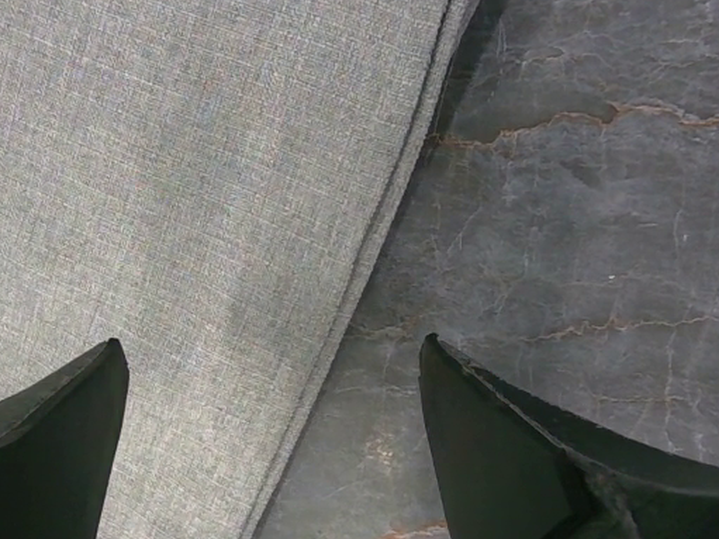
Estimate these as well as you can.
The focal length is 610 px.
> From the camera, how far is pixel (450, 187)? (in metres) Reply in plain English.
Relative to the camera, pixel (450, 187) sits at a depth of 0.179 m.
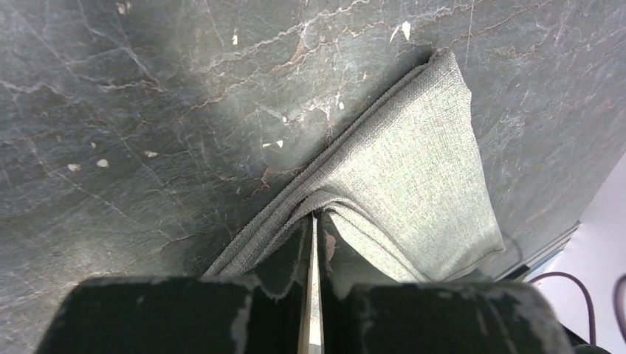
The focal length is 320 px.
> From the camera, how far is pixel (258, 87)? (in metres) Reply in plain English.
Relative to the camera, pixel (258, 87) sits at a depth of 0.112 m.
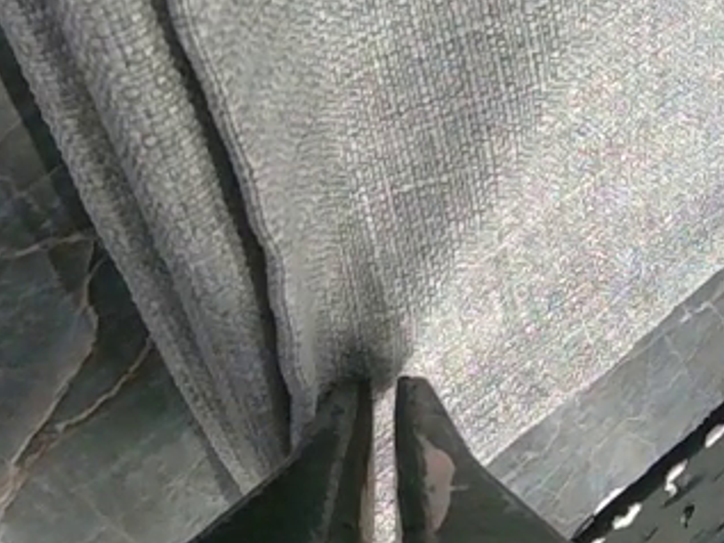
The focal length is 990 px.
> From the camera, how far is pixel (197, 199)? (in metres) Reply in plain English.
Relative to the camera, pixel (197, 199) sits at a depth of 0.117 m.
